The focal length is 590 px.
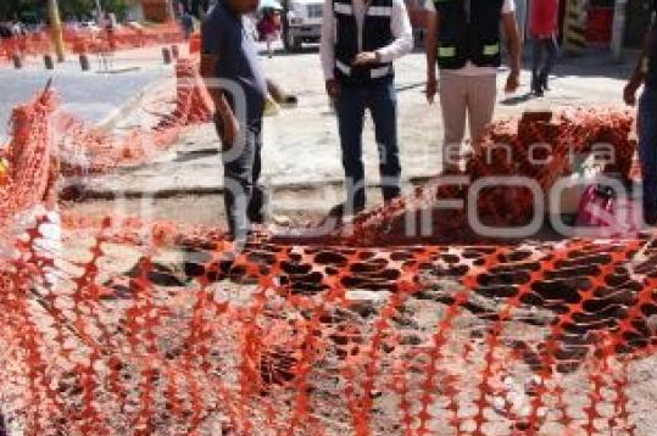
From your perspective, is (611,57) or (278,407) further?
(611,57)

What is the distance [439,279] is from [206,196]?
8.25ft

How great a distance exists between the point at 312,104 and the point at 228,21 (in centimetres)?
580

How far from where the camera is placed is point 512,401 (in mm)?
2096

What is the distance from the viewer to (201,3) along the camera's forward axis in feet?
180

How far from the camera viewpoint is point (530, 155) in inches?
141

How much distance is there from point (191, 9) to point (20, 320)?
5808 centimetres

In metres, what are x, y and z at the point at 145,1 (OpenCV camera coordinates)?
(-15.71, -18.81, 51.37)

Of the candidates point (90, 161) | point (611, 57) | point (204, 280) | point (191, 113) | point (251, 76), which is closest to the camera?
point (204, 280)

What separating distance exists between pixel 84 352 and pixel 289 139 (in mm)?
4657

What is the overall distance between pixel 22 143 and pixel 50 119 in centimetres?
54

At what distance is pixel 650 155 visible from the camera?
3.08 meters

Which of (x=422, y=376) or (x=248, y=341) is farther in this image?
(x=422, y=376)

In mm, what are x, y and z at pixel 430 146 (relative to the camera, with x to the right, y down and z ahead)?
(1062, -738, 5933)

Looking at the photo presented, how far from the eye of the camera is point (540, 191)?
11.9 feet

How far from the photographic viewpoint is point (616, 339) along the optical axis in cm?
163

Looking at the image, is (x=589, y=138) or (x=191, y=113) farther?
(x=191, y=113)

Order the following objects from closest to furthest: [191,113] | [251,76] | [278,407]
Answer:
1. [278,407]
2. [251,76]
3. [191,113]

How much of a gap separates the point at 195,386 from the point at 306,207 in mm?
2581

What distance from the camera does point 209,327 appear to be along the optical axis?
90.9 inches

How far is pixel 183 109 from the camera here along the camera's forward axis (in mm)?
7950

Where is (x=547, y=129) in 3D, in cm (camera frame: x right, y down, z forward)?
(140, -56, 357)

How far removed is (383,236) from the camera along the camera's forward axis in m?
3.74
